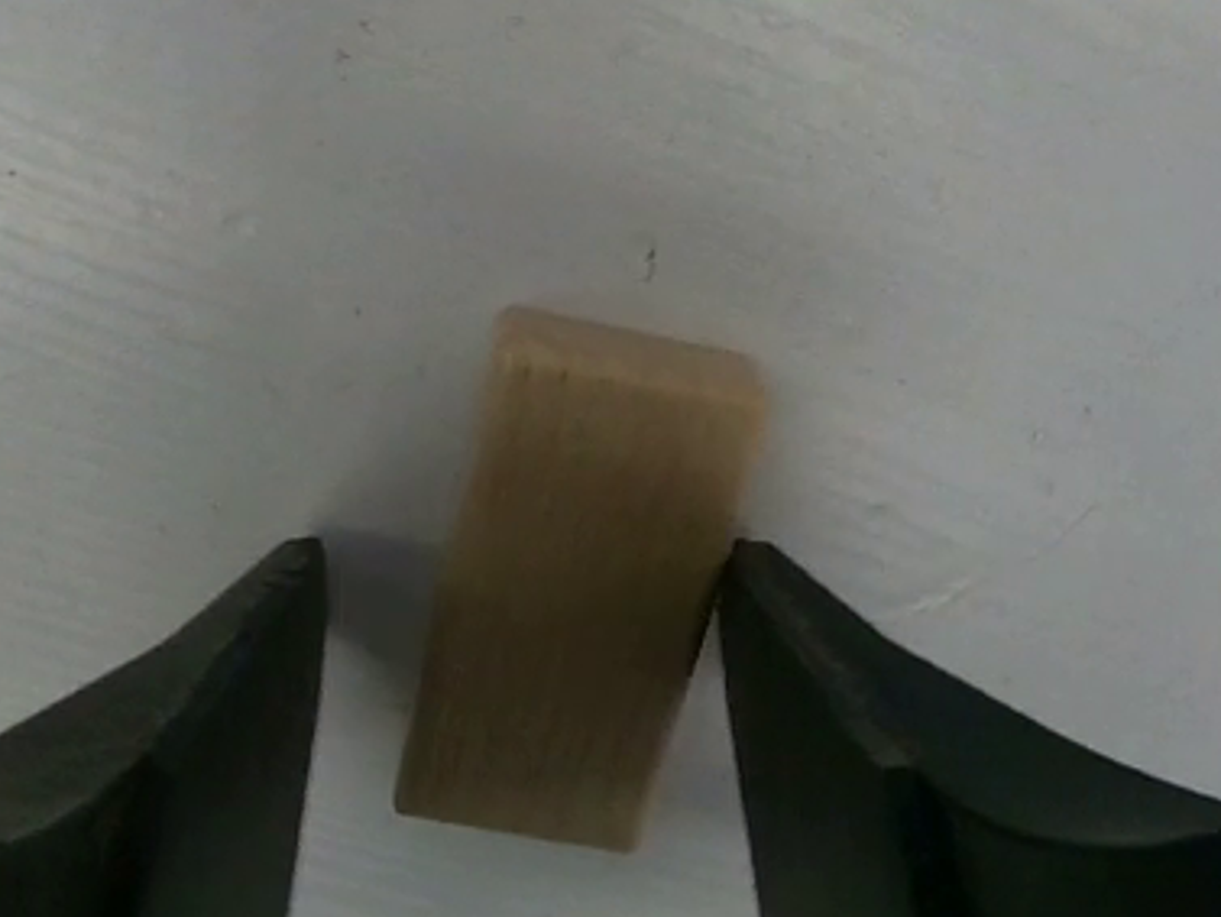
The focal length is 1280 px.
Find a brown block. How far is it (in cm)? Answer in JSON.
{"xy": [623, 432], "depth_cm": 12.9}
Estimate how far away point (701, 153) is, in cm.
13.3
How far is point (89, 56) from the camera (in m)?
0.132
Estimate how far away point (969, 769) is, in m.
0.079
